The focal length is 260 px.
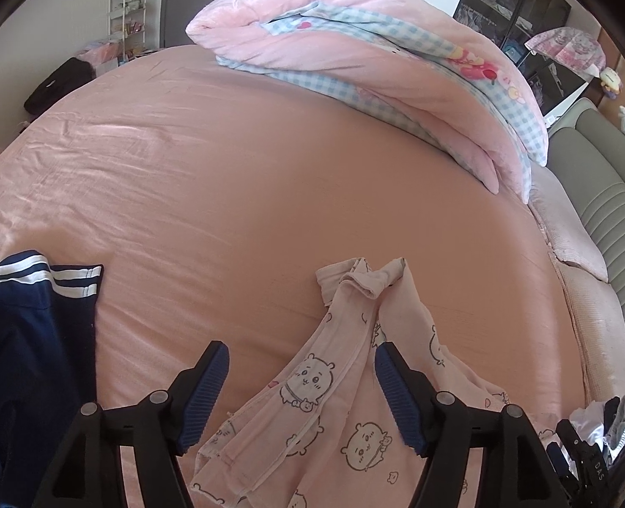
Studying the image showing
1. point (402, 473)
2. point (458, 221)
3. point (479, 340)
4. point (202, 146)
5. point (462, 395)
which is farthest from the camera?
point (458, 221)

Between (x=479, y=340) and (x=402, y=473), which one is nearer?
(x=402, y=473)

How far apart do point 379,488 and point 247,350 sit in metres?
0.164

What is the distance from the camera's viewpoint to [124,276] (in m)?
0.208

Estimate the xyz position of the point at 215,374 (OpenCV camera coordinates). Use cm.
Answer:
(-3.8, 4.7, 9.0)

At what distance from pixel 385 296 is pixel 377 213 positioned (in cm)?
17.4

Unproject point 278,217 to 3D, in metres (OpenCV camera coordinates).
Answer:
(-0.039, -0.042, 0.298)

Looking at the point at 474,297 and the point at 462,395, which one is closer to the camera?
the point at 462,395

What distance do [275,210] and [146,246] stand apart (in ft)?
0.501

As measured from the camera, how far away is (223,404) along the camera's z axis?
17.1 centimetres

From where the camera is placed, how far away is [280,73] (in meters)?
0.572

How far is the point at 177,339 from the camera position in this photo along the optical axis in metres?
0.191

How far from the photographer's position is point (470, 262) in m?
0.347

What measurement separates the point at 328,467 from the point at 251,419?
0.221 feet

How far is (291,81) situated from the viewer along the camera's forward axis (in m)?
0.583

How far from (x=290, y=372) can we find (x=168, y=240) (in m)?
0.182

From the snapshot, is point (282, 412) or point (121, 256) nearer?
point (282, 412)

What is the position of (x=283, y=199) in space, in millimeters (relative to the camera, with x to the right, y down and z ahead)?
(-36, -68, 318)

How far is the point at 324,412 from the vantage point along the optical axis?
0.152 metres

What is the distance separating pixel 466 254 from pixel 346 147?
0.886 ft

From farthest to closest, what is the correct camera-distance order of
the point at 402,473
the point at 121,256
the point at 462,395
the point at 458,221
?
the point at 458,221
the point at 121,256
the point at 462,395
the point at 402,473

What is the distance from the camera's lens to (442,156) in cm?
55.5

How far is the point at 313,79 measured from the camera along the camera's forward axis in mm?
556
